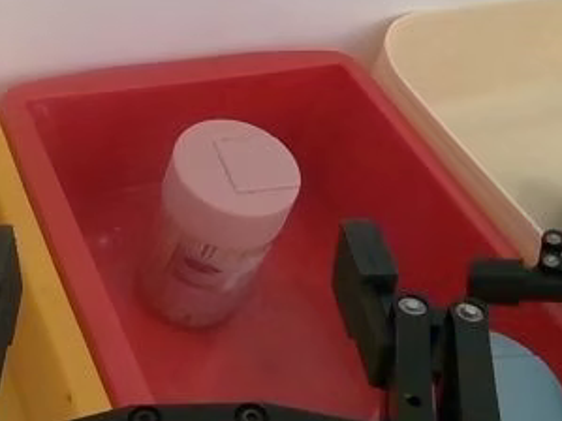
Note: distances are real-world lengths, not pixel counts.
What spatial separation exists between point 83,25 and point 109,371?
13.7 cm

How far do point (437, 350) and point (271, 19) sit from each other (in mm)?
238

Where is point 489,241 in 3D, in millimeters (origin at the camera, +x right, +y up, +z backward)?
(87, -13, -335)

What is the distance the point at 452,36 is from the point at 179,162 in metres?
0.243

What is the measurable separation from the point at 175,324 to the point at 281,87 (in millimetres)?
129

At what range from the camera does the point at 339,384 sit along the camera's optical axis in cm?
34.7

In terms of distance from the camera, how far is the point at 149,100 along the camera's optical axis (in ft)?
1.066

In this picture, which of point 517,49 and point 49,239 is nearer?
point 49,239

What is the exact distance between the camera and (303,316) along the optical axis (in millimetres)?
366

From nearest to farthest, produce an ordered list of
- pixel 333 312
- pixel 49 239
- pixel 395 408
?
pixel 395 408, pixel 49 239, pixel 333 312

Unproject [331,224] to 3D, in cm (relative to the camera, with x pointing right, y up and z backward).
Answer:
(2.6, -0.7, -41.2)

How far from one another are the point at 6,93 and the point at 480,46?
0.313 metres

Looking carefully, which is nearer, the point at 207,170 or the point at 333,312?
the point at 207,170

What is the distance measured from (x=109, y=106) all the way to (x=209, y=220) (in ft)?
0.254

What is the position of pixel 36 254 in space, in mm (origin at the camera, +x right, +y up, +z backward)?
(-85, -16, -250)

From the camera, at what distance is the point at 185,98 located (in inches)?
13.30

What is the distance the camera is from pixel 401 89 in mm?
383

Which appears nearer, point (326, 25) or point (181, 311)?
point (181, 311)

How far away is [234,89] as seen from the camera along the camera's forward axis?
354 millimetres

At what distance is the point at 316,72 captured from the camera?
382mm

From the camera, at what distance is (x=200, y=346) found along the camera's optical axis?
33.5 centimetres

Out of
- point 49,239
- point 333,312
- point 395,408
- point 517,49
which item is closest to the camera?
point 395,408

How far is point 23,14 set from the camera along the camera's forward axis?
0.264 m
